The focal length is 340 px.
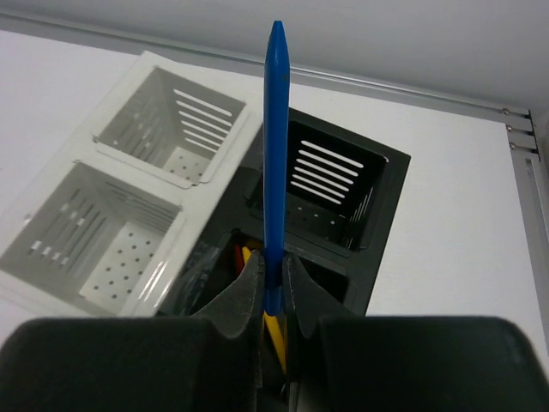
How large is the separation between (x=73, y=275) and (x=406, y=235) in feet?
1.018

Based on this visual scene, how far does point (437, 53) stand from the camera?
1.426 ft

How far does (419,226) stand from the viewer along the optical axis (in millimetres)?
364

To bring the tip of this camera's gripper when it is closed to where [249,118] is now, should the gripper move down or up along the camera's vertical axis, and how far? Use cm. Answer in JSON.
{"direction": "up", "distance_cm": 8.6}

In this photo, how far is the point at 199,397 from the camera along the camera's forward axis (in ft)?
0.112

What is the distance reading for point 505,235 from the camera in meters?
0.372

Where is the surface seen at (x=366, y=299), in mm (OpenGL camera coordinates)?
(51, -52, -194)

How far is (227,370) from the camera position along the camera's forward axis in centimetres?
4.8

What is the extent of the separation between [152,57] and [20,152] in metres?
0.205

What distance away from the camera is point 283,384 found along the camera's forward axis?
238 millimetres

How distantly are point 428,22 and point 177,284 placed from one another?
41.6cm

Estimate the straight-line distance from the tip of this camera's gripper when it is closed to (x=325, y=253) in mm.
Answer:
60

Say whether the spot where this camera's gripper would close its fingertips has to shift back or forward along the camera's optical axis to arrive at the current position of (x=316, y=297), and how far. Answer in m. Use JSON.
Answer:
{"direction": "back", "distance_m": 0.055}

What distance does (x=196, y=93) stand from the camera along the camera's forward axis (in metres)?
0.255

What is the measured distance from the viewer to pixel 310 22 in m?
0.421

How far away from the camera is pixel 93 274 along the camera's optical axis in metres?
0.278

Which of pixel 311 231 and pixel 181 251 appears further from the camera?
pixel 311 231

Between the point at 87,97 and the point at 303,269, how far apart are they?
37.7 cm

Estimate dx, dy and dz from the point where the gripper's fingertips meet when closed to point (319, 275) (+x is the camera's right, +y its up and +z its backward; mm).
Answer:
(27, -19, -61)

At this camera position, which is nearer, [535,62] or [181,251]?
[181,251]

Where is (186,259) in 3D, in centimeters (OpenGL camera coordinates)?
(-5.2, -2.9, -19.0)

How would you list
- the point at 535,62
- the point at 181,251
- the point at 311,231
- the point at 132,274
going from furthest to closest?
the point at 535,62
the point at 311,231
the point at 132,274
the point at 181,251

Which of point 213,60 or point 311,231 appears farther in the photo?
point 213,60

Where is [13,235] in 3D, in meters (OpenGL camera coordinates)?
(-0.147, -0.015, -0.184)

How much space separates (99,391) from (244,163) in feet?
0.648

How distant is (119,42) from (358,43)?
12.31 inches

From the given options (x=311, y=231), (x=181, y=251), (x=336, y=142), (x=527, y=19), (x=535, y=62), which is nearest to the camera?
(x=181, y=251)
